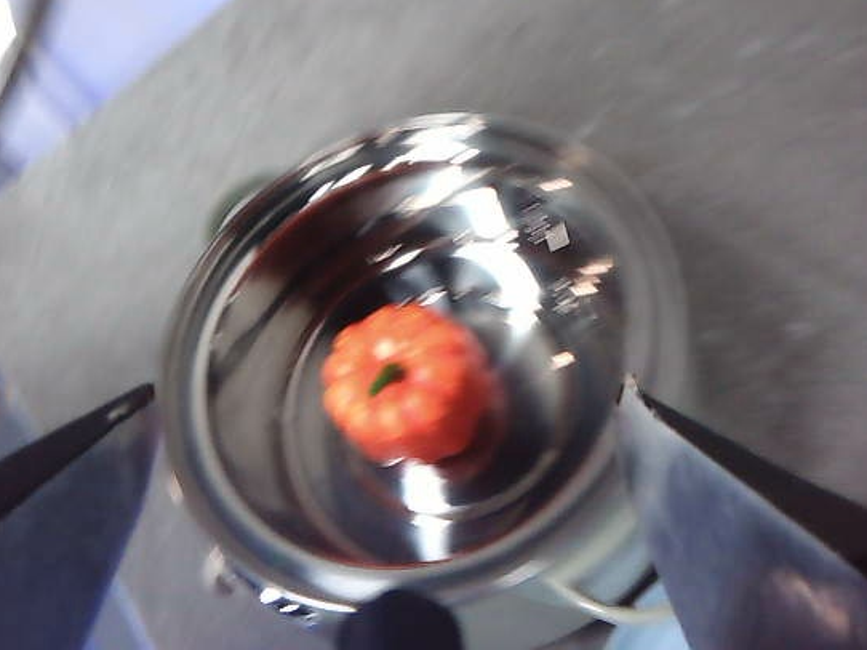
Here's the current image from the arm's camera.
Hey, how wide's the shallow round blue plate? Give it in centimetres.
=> no shallow round blue plate visible
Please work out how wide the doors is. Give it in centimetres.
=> not visible
